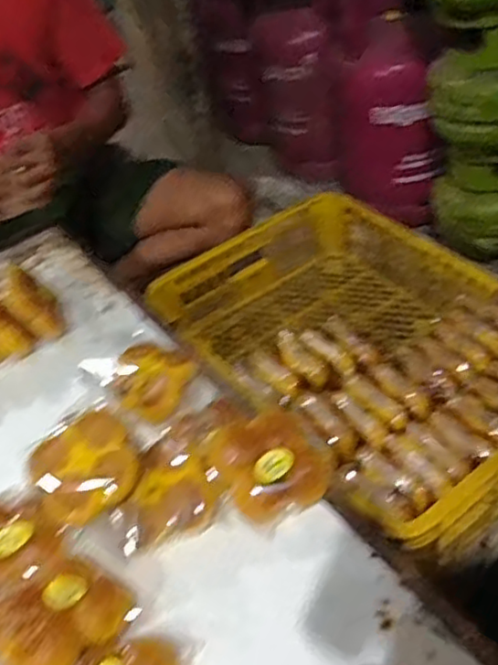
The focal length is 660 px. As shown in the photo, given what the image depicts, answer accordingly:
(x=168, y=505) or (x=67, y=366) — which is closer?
(x=168, y=505)

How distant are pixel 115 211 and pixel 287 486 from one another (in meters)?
0.70

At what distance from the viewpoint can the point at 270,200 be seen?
1.64m

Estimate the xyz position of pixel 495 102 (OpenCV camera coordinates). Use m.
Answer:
(0.442, -0.410, 1.122)

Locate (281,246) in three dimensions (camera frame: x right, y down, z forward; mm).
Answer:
(64, -166, 1258)

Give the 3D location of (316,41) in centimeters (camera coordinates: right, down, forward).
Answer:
(15.3, -66.1, 144.1)

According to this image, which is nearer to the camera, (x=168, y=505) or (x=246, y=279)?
(x=168, y=505)

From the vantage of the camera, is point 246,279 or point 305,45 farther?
point 305,45

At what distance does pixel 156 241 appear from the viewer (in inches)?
48.63

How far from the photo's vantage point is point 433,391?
87.5 centimetres

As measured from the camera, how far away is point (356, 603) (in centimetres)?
67.0

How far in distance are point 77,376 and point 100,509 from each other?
0.882ft

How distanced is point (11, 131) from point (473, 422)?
3.006 feet

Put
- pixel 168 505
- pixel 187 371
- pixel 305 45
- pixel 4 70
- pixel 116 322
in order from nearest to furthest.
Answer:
pixel 168 505, pixel 187 371, pixel 116 322, pixel 4 70, pixel 305 45

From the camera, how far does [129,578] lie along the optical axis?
2.337 ft

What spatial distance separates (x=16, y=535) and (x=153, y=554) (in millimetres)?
143

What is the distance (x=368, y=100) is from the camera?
1.45m

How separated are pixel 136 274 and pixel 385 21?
75.0 centimetres

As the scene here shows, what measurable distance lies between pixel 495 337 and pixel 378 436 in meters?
0.24

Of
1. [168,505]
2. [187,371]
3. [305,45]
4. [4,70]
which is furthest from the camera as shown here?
[305,45]

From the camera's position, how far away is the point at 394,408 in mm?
874

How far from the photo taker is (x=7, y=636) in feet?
2.11

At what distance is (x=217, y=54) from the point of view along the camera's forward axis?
1801mm
